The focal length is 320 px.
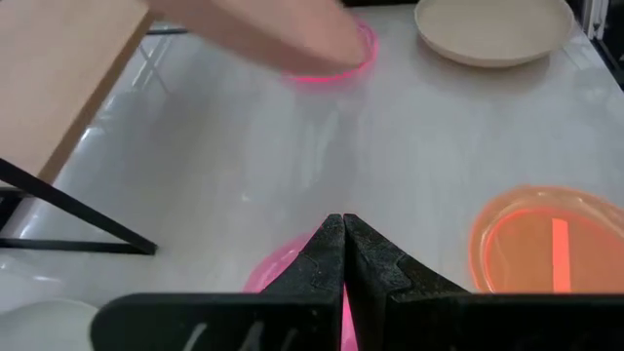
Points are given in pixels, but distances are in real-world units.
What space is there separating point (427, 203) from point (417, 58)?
23.0cm

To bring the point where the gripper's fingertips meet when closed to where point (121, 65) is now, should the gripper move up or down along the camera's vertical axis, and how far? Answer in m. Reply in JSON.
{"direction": "up", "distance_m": 0.117}

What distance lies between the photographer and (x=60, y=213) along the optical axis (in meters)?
0.362

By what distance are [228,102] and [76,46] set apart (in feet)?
0.594

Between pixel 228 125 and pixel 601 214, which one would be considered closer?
pixel 601 214

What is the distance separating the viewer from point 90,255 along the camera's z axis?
328 millimetres

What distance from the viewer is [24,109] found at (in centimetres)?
23.8

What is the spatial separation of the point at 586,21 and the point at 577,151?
0.781ft

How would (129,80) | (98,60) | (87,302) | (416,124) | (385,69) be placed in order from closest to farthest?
(98,60), (87,302), (416,124), (385,69), (129,80)

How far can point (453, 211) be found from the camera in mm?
313

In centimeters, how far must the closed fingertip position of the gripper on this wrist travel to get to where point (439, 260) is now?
21.4

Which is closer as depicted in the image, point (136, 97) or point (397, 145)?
point (397, 145)

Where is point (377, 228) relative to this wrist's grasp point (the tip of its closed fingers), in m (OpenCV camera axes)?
(0.052, 0.030, 0.202)

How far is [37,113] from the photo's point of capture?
23.4 centimetres

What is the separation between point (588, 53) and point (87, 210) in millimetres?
594

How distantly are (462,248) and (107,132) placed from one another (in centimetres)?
46.0

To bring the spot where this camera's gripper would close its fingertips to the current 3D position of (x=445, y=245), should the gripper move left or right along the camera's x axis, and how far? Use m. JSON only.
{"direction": "right", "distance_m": 0.112}

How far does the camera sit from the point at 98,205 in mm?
363

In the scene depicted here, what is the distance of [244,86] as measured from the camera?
0.449 m

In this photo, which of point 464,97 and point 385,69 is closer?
point 464,97

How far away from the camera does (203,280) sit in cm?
30.1

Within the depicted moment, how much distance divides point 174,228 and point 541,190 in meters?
0.377

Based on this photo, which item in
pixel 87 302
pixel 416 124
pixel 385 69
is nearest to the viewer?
pixel 87 302

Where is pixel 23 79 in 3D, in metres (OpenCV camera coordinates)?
(-0.242, -0.082, 0.260)

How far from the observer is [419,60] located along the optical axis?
44.0 centimetres

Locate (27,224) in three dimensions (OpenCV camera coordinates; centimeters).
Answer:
(-32.8, 5.3, 35.7)

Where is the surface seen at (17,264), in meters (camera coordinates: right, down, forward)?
(-0.315, 0.091, 0.332)
